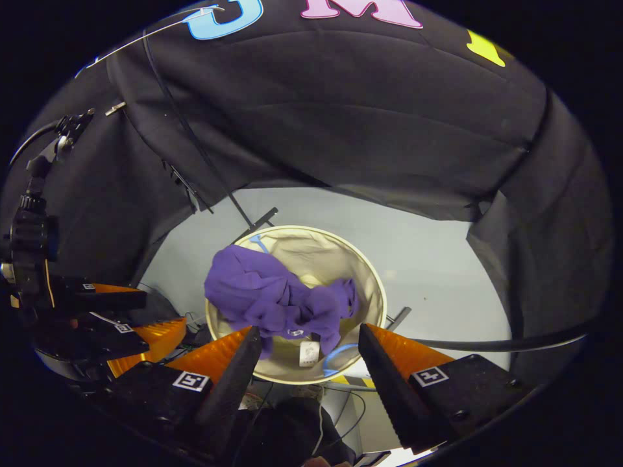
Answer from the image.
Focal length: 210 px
distance pixel (x=453, y=131) and pixel (x=407, y=261)
Measure in centimetres. Roughly is fine. 66
distance pixel (x=424, y=168) and pixel (x=463, y=259)
Measure in centimetres. Roughly is fine. 55
distance pixel (x=468, y=171) and pixel (x=219, y=124)
Measure in centimetres. Roughly is fine. 105
